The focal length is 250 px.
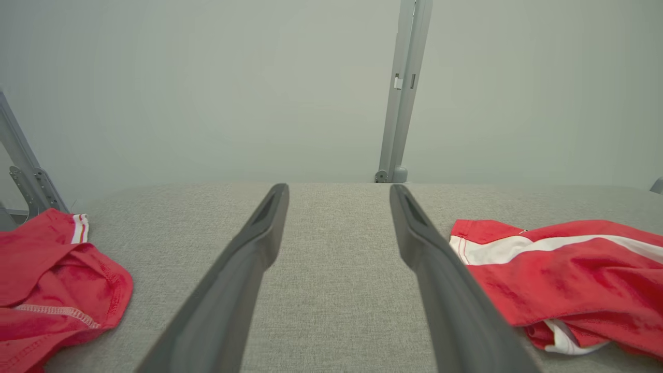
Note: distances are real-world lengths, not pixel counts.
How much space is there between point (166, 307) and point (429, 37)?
685 millimetres

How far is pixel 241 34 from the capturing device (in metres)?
0.551

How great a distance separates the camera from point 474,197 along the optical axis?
0.398m

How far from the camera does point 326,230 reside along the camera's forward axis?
0.304 m

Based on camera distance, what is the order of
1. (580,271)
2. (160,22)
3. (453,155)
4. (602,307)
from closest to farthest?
(602,307)
(580,271)
(160,22)
(453,155)

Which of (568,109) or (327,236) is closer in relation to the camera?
(327,236)

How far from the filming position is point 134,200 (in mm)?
363

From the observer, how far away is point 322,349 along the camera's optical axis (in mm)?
190

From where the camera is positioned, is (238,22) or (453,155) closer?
(238,22)

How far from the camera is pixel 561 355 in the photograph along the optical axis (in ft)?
0.619

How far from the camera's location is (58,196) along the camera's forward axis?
2.370 ft

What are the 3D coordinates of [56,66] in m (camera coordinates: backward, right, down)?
(-0.551, -0.644, -0.263)

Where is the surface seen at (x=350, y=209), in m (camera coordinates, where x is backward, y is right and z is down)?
(-0.348, 0.025, 0.042)

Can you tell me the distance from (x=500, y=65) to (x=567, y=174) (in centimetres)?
46.3

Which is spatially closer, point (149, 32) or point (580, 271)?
point (580, 271)

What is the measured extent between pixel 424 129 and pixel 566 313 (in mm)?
576

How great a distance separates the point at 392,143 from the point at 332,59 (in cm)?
27.6

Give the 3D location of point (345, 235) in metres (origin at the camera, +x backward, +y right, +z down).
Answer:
(-0.298, 0.016, 0.067)

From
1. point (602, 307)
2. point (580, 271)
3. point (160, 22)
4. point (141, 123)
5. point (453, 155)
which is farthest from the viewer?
point (453, 155)

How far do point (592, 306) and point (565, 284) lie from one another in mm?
22

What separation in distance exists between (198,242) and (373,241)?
0.650 feet

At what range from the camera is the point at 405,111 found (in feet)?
2.192

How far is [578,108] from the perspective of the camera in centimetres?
67.9
